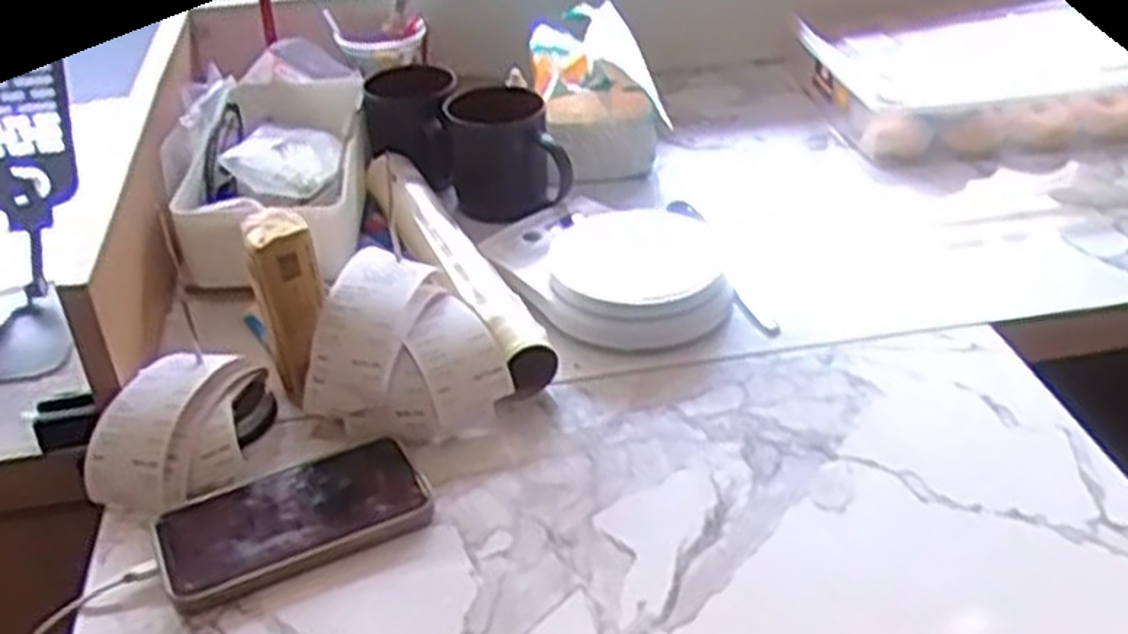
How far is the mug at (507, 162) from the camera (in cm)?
87.7
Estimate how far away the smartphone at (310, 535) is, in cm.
63.9
